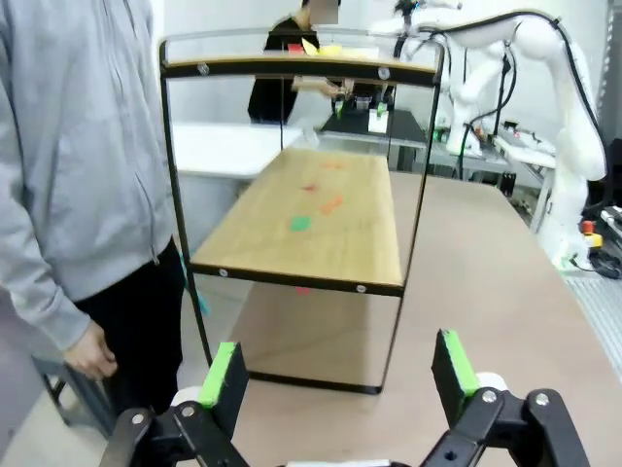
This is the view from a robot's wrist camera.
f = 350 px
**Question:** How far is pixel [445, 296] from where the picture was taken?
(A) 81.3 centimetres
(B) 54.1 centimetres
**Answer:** (B)

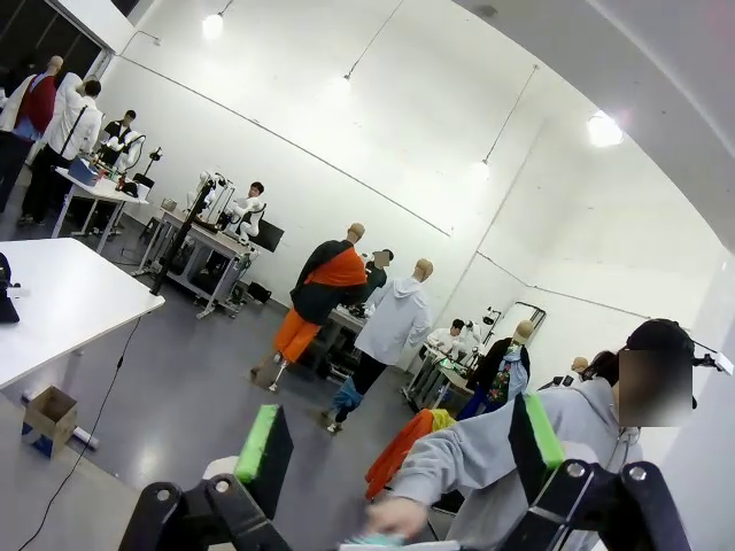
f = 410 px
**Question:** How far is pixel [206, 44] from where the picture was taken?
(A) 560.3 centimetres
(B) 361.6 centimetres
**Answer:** (A)

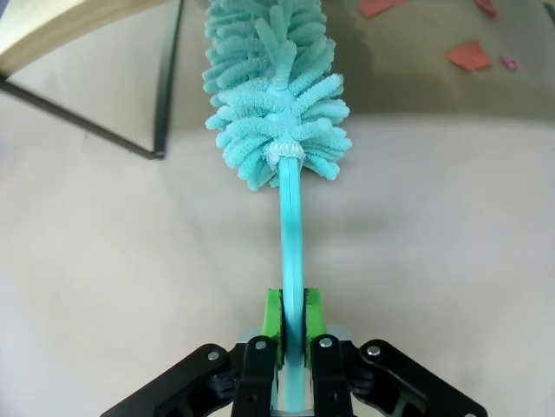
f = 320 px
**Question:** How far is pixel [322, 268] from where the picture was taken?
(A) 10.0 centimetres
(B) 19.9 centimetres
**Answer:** (B)

